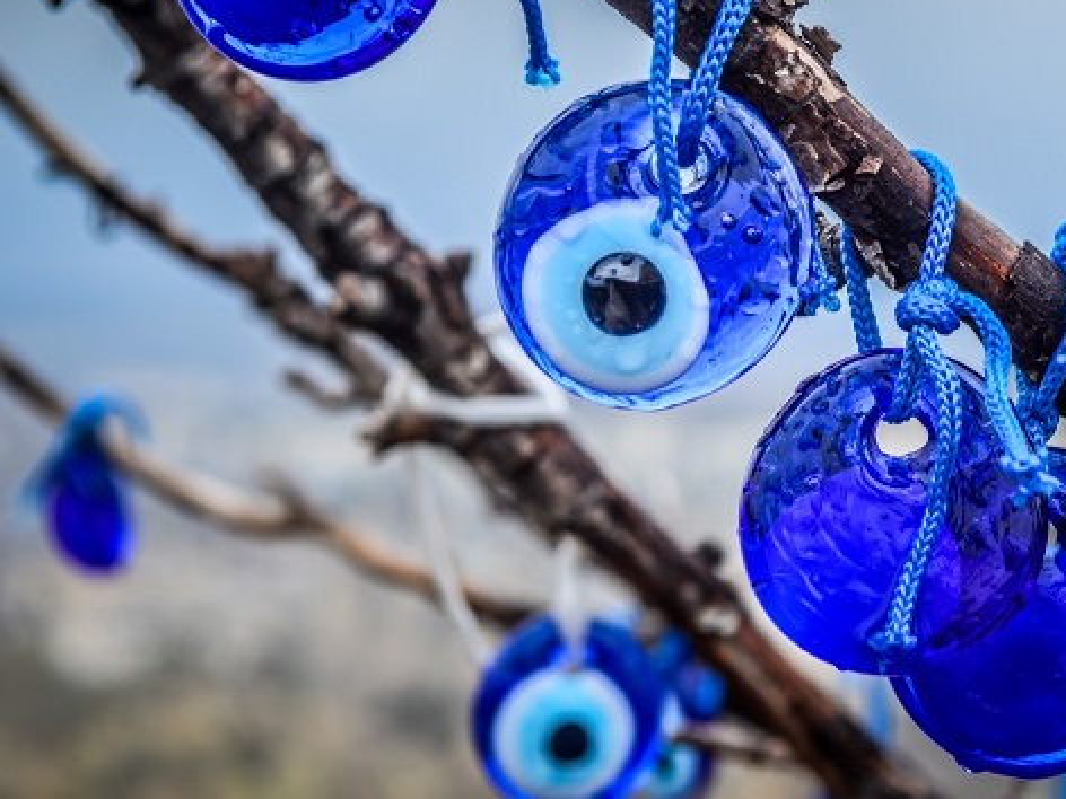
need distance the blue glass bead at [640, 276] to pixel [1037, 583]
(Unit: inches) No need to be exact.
about 3 in
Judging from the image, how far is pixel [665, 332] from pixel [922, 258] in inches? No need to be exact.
about 2 in
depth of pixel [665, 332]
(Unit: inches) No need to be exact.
about 13 in
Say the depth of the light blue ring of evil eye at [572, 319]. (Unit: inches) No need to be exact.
about 14 in
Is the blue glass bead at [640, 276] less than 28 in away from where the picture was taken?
yep
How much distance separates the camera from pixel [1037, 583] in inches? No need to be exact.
about 15 in
